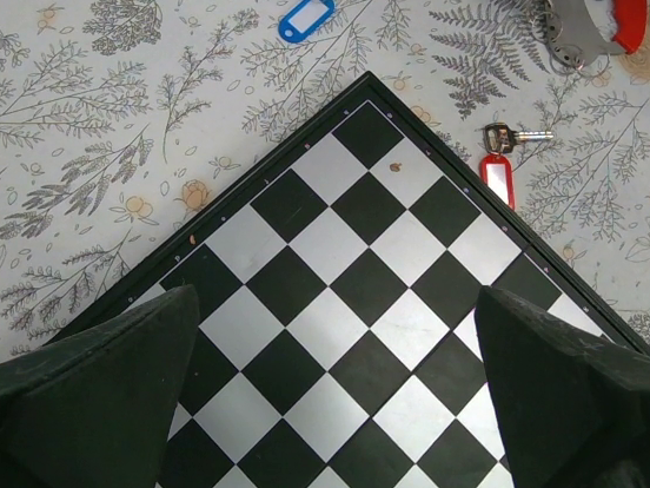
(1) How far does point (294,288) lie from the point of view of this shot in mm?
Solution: ~306 millimetres
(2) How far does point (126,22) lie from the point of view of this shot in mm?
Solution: ~355 millimetres
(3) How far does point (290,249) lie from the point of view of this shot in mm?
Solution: ~311 millimetres
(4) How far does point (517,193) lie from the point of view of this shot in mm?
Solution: ~355 millimetres
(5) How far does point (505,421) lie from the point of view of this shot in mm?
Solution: ~123 millimetres
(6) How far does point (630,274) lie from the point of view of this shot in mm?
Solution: ~350 millimetres
